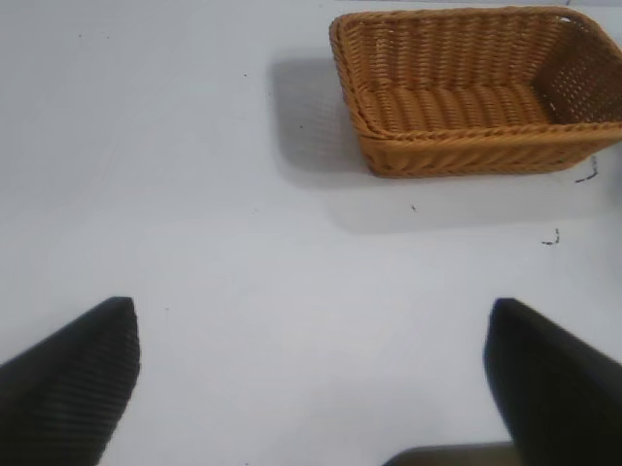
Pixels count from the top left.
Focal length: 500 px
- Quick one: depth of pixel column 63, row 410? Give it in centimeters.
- Somewhere near 9.1 centimeters.
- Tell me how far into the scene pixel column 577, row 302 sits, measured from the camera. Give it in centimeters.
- That's 38.0 centimeters.
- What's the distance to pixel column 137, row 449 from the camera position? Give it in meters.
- Pixel column 137, row 449 sits about 0.298 meters away.
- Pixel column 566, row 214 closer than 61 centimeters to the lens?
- yes
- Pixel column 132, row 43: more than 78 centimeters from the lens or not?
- no
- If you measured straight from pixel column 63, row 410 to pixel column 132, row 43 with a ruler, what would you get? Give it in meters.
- approx 0.502 meters
